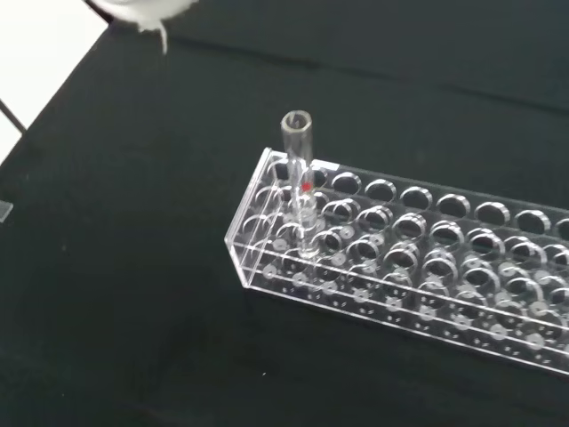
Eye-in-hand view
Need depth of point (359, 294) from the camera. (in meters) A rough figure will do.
0.40 m
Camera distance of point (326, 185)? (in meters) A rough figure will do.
0.41 m
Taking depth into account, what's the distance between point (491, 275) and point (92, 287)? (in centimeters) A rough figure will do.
30 cm
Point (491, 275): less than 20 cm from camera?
no
